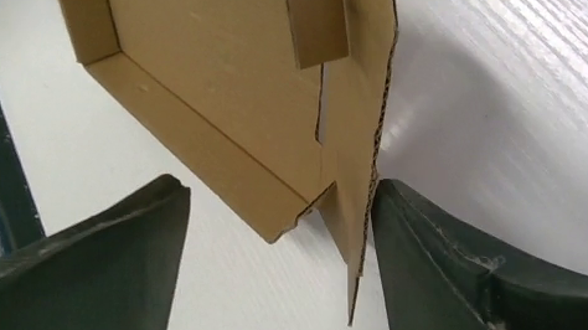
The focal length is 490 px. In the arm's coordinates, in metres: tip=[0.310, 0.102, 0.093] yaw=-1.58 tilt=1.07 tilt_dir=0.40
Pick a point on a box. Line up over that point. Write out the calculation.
Box: at (235, 19)
Going straight down, the gripper lands at: (391, 178)
Offset right in the image: about -0.048 m
Offset up in the image: about 0.068 m
Image right, in the arm's axes = (cos(yaw), sin(yaw)) = (cos(-1.58), sin(-1.58)) = (-0.009, -1.000)
Image up, in the arm's axes = (-sin(yaw), cos(yaw)) = (1.000, -0.009)
Move = offset right * image right + offset up * image up = -0.048 * (-0.009, -1.000) + 0.068 * (1.000, -0.009) = (0.068, 0.047) m
Goal = tip + move = (0.310, 0.102) + (0.068, 0.047) = (0.378, 0.149) m
Length of the move = sqrt(0.068^2 + 0.047^2) = 0.083 m
Lined up before the move (within 0.02 m)? 0.083 >= 0.02, so no
